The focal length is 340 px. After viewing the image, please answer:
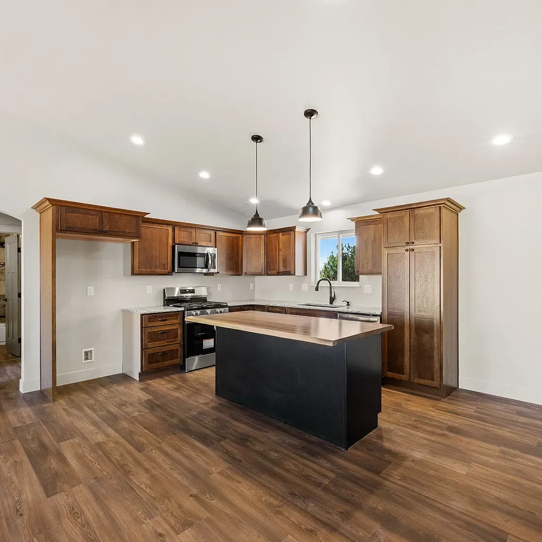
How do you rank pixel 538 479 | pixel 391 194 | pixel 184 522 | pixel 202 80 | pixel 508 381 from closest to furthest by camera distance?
pixel 184 522 → pixel 538 479 → pixel 202 80 → pixel 508 381 → pixel 391 194

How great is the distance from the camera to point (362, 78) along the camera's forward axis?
8.45 ft

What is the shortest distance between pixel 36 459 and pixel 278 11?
353cm

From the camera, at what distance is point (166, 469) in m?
2.43

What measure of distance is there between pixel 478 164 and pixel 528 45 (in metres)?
1.61

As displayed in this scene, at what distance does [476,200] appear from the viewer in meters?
3.98

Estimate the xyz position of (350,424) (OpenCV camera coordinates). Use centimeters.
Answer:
(63, 121, 271)

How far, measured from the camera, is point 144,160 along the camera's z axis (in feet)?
14.9

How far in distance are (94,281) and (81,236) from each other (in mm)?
715

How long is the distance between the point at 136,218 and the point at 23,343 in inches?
79.1

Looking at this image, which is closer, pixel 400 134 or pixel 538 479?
pixel 538 479

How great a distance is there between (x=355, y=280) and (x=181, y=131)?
10.4 ft

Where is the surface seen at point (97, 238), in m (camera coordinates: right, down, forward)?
(-2.23, -0.42, 4.41)

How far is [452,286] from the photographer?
13.1ft

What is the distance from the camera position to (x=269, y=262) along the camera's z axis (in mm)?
6062

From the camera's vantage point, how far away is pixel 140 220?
454cm

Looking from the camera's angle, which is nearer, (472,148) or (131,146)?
(472,148)

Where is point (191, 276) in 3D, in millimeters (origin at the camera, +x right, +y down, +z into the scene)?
(-1309, 92, 5672)

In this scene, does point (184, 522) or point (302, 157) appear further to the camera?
point (302, 157)

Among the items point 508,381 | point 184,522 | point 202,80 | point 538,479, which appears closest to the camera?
point 184,522

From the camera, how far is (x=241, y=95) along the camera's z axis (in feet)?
9.82

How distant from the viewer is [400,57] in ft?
7.57

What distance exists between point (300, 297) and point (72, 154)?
12.8ft
